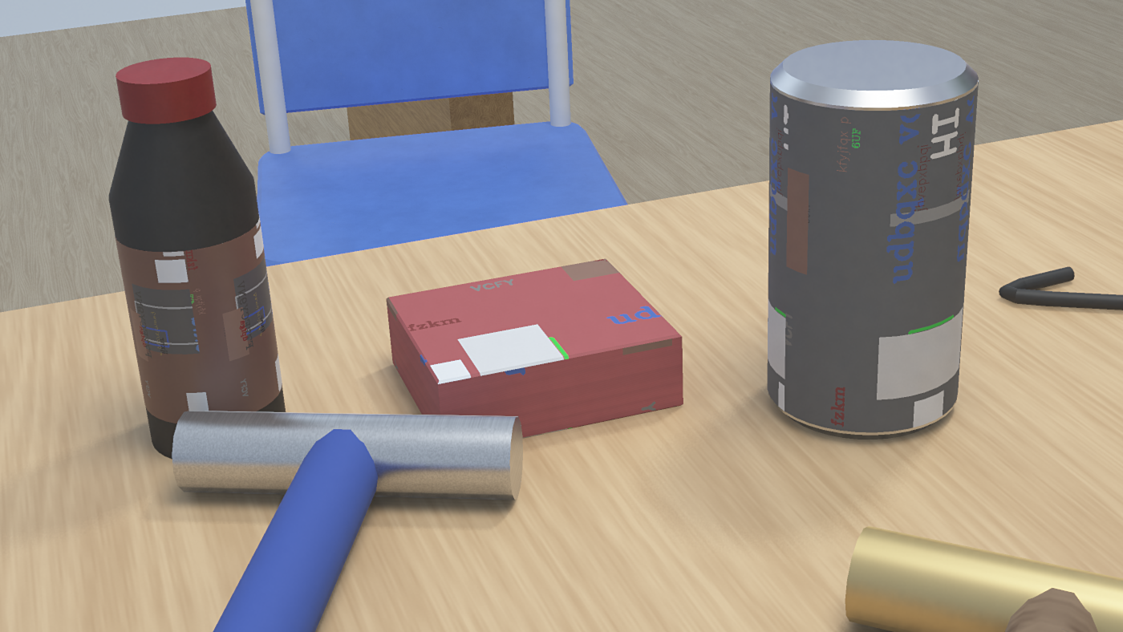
How far is the box at (537, 349) from where the picture was taken? Tell me briefly.
Maybe 0.548 m.
In this picture, how far from the camera is the spot at (975, 218)? Tell me briefly.
It's roughly 0.711 m from the lens.
i need the depth for the hammer at (332, 489)
Tell me briefly.
0.477 m.
What's the distance from my viewpoint to the can at (869, 234)? Tell me briefly.
The camera is 0.502 m from the can at (869, 234).
